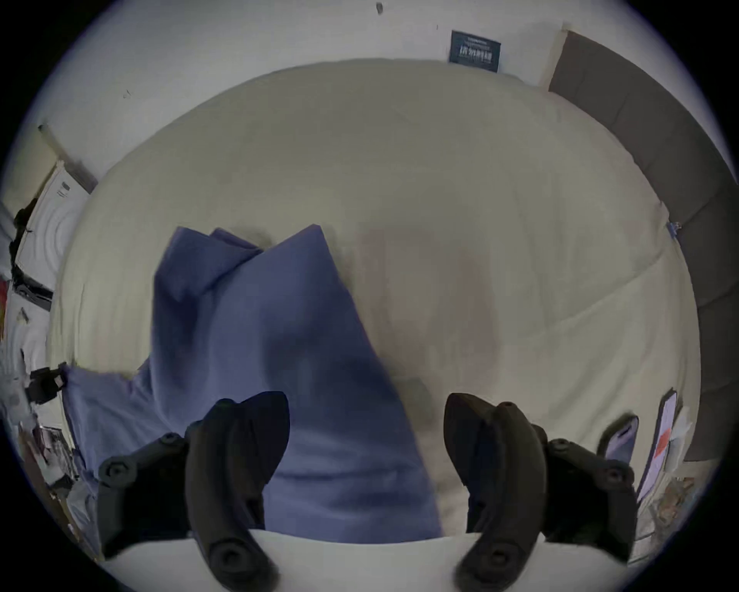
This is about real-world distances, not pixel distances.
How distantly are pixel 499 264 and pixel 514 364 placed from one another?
0.07m

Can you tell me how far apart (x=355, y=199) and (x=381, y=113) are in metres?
0.15

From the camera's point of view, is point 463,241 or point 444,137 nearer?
point 463,241

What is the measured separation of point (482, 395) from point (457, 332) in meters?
0.04

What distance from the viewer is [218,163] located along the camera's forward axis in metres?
0.19

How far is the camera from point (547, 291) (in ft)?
0.40

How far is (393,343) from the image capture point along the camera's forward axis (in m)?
0.12

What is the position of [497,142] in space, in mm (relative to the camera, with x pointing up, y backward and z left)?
(169, -174, -140)

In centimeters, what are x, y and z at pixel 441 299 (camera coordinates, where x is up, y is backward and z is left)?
(-0.2, -12.5, -4.3)

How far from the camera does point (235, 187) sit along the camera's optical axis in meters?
0.17

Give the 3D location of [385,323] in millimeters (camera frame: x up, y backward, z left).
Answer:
(-15, -123, -9)

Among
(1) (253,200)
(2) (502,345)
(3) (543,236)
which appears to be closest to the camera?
(2) (502,345)

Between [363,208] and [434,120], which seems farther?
[434,120]

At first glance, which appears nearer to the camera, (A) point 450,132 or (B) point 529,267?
(B) point 529,267

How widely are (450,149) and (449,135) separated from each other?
2.9 centimetres

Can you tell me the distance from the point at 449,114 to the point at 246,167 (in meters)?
0.24

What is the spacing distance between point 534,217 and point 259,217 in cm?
22.6

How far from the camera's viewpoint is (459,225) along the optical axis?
14.1 cm

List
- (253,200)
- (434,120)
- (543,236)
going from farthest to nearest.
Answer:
(434,120)
(253,200)
(543,236)

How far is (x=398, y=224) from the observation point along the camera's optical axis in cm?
14.3

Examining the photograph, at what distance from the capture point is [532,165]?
6.39 inches

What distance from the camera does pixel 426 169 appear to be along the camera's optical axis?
160mm

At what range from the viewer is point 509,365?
111 mm
